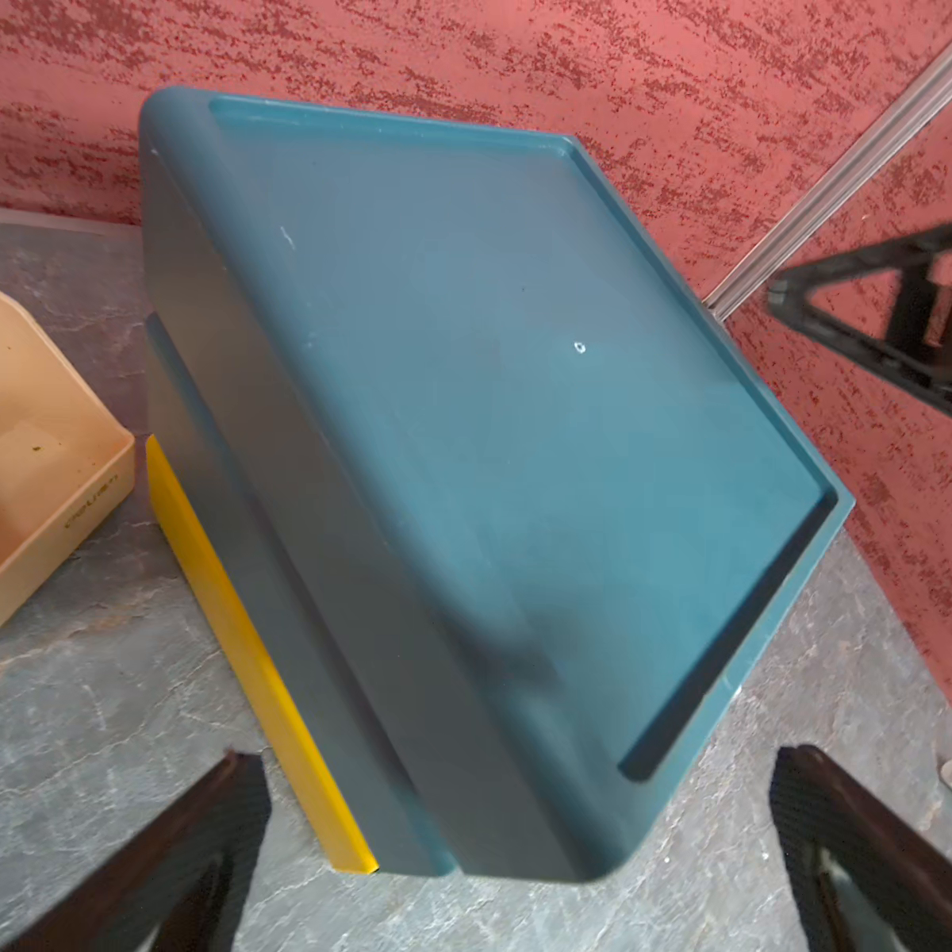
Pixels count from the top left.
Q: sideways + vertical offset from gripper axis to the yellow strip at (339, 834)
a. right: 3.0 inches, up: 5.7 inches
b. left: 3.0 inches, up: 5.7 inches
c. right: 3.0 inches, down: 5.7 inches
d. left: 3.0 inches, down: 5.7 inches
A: d.
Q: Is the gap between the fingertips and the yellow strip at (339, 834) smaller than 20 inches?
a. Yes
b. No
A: a.
